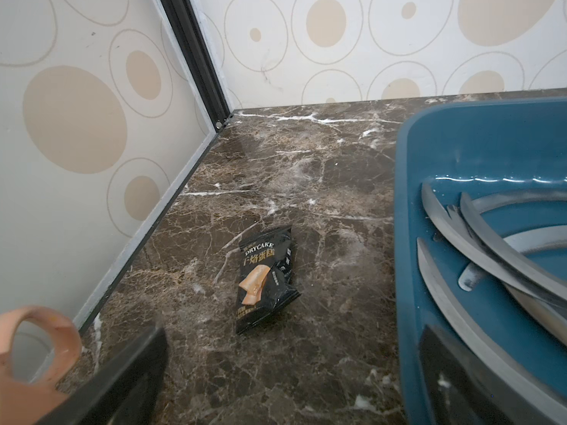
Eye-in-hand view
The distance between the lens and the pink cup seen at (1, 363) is 12.1 cm.
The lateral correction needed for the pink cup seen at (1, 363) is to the left.
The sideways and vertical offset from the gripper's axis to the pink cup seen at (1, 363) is 13.8 cm to the left and 3.3 cm down.
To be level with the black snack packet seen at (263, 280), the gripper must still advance 8.4 cm.
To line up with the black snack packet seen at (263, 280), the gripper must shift left.
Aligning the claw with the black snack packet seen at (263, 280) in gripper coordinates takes 2.3 cm to the left and 5.4 cm down.
